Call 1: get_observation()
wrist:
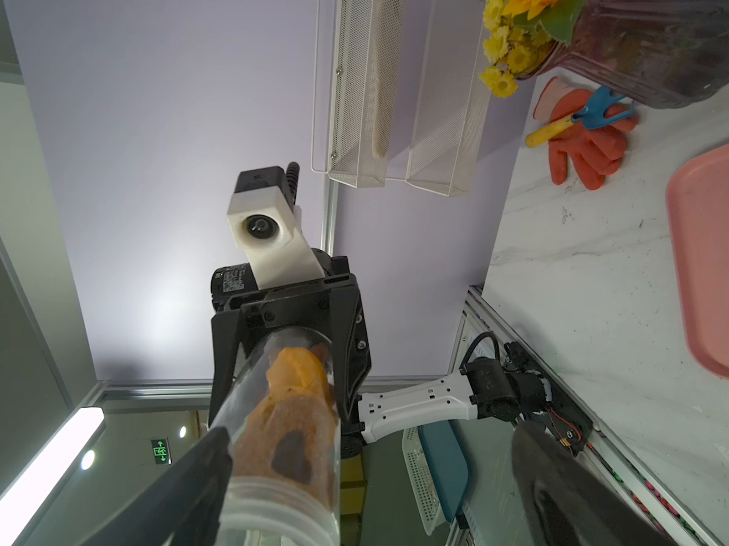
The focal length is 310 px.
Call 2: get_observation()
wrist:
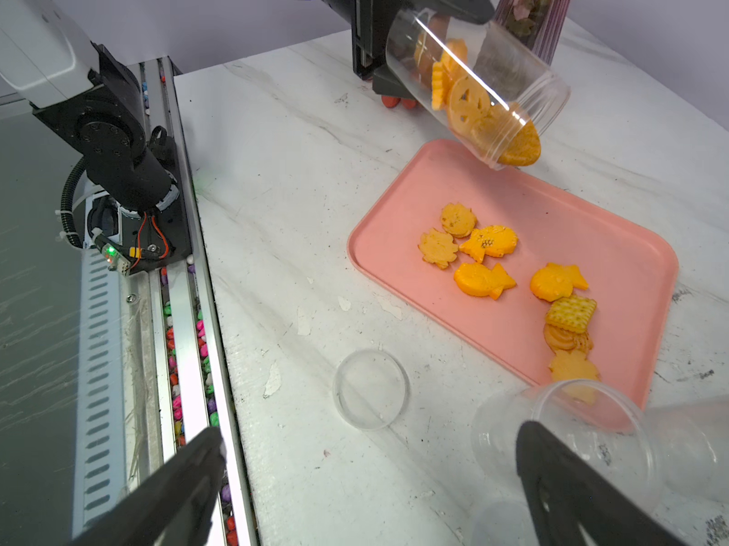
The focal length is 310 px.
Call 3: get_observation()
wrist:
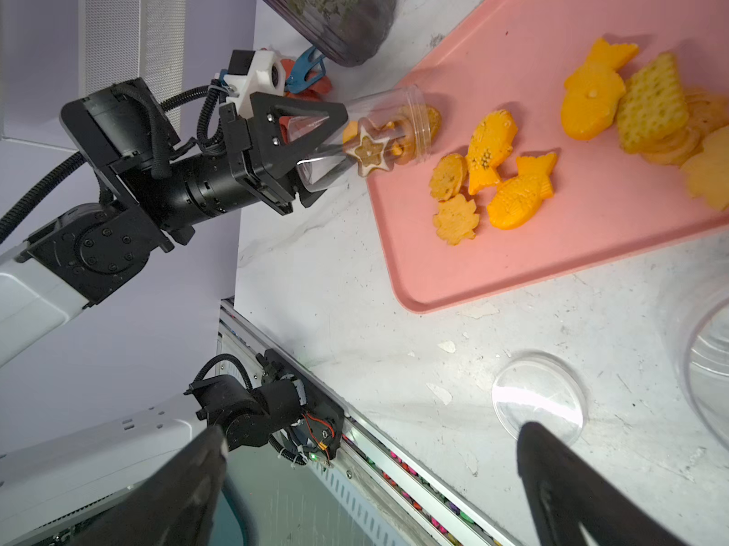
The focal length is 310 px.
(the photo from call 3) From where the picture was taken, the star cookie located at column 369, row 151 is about 27 cm away.
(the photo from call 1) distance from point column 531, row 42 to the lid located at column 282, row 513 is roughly 38 cm
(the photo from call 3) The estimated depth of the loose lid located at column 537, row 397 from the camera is 25 cm.
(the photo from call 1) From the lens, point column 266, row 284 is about 24 cm away.
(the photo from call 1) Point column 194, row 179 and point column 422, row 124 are 48 cm apart.
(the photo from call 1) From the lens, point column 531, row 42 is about 29 cm away.
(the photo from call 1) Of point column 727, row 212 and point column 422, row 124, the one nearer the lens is point column 727, row 212.
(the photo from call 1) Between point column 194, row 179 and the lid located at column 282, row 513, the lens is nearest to the lid located at column 282, row 513.
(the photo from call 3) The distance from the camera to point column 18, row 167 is 43 cm.
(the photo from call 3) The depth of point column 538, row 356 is 25 cm.
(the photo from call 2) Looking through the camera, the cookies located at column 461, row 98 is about 21 cm away.
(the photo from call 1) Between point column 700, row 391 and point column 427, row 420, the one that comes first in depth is point column 700, row 391.
